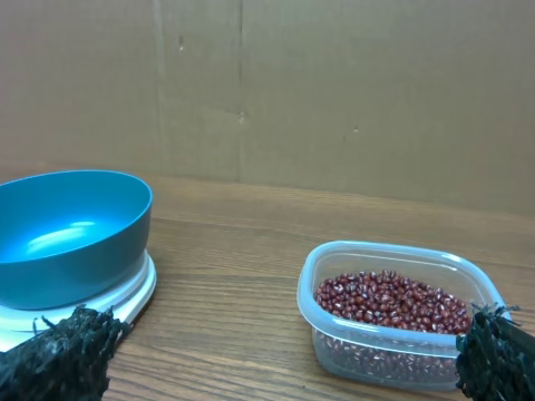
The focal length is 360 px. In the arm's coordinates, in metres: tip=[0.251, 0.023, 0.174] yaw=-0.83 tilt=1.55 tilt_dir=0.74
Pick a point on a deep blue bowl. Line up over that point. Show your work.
Deep blue bowl: at (44, 237)
Where the gripper would land: below the picture
Gap right in the picture ≈ -0.255 m
Gap up in the picture ≈ 0.248 m
Picture right, in the arm's axes = (cos(yaw), sin(yaw)) = (cos(-0.83), sin(-0.83)) = (0.675, -0.738)
Picture up, in the arm's axes = (-sin(yaw), cos(yaw)) = (0.738, 0.675)
Move = gap right × picture right + gap up × picture up = -0.255 × (0.675, -0.738) + 0.248 × (0.738, 0.675) = (0.011, 0.356) m
Goal = tip + move = (0.251, 0.023) + (0.011, 0.356) = (0.262, 0.379) m
Distance to move = √(0.011² + 0.356²) = 0.356 m
Already lined up (within 0.02 m)? 0.356 ≥ 0.02, so no
